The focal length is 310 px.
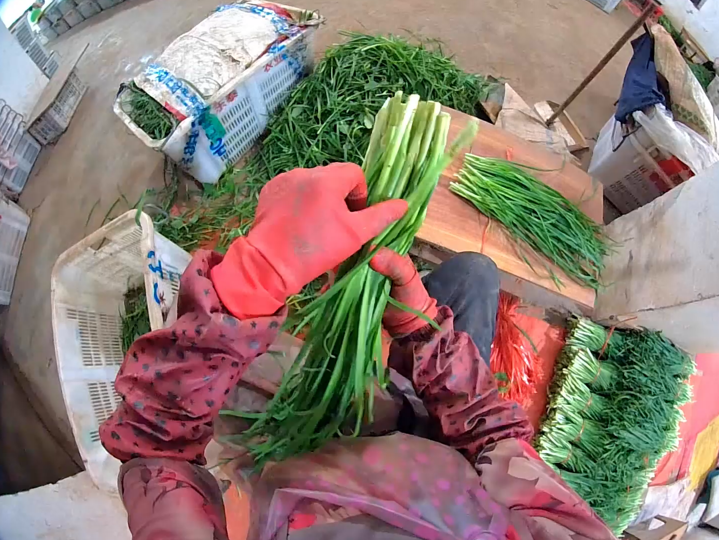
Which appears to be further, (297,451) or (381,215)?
(297,451)

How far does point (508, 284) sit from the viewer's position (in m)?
0.889

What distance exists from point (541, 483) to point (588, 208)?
74.5cm

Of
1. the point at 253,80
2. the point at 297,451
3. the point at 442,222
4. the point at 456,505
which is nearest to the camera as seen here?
the point at 456,505

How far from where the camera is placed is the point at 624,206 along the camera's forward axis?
866 millimetres

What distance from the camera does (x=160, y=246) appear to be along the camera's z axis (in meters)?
0.622

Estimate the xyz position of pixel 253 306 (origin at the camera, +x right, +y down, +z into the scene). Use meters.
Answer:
(-0.074, 0.025, 0.204)

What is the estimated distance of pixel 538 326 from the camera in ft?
2.846

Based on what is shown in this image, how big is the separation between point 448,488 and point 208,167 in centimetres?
102.3

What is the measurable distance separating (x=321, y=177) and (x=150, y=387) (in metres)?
0.215

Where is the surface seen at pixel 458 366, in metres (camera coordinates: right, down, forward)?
(0.116, 0.116, 0.339)

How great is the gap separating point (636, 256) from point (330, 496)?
107.3 centimetres

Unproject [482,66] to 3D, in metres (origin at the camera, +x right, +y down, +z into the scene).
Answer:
(0.538, -0.928, 1.086)

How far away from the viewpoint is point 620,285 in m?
0.741

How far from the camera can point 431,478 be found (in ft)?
0.765

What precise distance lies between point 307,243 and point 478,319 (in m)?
0.328

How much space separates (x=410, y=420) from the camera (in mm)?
401

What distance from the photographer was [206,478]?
0.736 feet

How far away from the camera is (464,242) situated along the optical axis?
629 millimetres

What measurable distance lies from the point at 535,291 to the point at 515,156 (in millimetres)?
457

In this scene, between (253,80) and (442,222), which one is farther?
(253,80)

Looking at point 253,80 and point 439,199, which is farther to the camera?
point 253,80

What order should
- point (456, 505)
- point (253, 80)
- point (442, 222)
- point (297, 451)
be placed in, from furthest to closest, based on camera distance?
1. point (253, 80)
2. point (442, 222)
3. point (297, 451)
4. point (456, 505)
